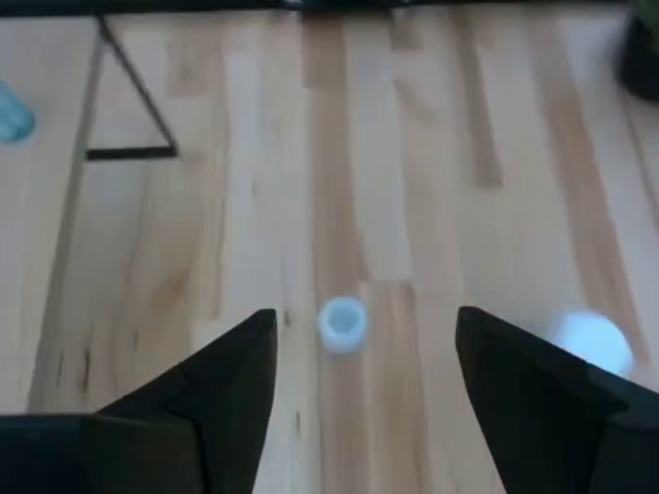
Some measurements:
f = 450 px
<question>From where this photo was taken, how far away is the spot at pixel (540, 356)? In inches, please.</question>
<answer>approx. 3.0 inches</answer>
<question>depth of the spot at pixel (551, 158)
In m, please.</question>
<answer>approx. 0.405 meters</answer>
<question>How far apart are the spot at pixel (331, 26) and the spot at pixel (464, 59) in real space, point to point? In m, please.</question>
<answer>approx. 0.139 meters</answer>
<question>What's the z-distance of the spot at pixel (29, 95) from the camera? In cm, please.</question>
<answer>approx. 24.8 centimeters</answer>
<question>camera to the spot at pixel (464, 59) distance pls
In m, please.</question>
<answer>approx. 0.444 meters</answer>
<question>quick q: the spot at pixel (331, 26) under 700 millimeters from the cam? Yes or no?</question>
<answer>yes</answer>
